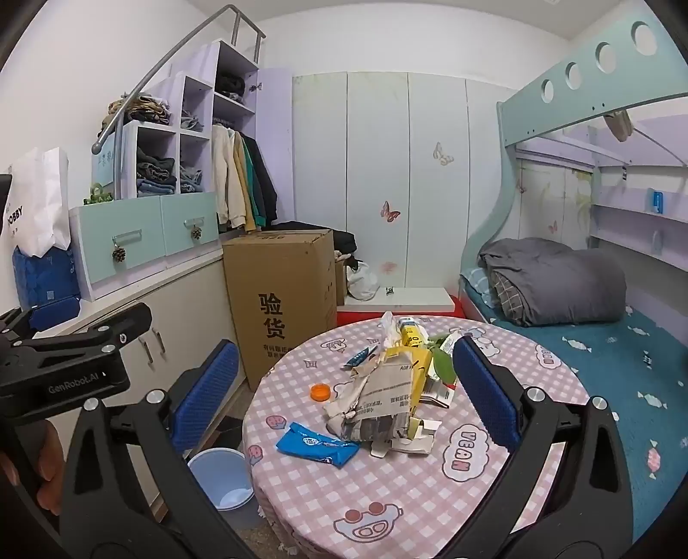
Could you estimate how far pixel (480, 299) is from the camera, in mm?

It's roughly 1350 mm from the lens.

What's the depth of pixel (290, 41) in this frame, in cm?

I'd say 137.8 cm.

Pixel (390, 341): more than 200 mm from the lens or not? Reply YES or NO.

YES

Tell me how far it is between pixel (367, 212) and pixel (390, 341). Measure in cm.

Somewhere around 133.0 cm.

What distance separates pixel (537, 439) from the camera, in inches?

The depth is 1.7 in.

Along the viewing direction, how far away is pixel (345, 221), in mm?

Estimated at 1668 mm.

